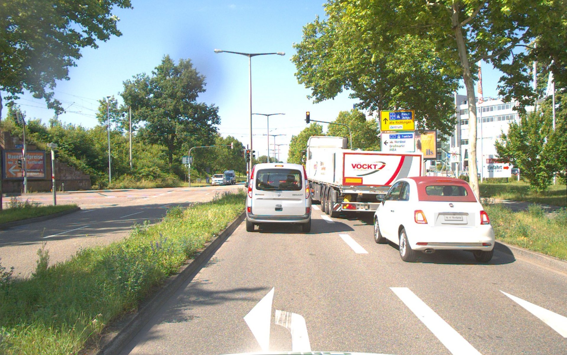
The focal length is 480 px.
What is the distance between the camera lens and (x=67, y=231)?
14337 mm

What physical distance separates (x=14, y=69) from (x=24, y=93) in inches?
140

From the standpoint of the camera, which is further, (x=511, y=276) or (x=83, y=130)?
(x=83, y=130)

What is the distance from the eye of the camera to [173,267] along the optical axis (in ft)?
21.5

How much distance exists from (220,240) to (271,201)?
7.39ft

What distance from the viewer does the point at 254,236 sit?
38.6 feet

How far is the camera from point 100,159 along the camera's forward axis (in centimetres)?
5770

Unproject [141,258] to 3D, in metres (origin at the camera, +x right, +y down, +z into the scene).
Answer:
(-1.85, 1.00, 5.98)

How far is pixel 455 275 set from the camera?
7377 mm

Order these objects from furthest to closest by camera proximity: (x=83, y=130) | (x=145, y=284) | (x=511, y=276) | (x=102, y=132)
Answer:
(x=102, y=132), (x=83, y=130), (x=511, y=276), (x=145, y=284)

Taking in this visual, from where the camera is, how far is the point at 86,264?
22.9 ft

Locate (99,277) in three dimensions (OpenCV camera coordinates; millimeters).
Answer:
(-2341, 1208, 5901)

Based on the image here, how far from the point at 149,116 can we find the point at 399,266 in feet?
249

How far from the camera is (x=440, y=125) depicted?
2962cm

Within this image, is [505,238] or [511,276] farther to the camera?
[505,238]

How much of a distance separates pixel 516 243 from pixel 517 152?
63.6 ft

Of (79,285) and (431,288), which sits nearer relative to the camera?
(79,285)

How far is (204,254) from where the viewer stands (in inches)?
331

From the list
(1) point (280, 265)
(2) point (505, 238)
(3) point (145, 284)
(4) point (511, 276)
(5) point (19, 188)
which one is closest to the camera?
(3) point (145, 284)

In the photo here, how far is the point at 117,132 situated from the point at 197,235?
62274 millimetres

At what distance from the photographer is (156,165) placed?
231 ft

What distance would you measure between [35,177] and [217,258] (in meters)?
48.5

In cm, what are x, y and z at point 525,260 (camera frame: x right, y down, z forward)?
(436, 150, 878)
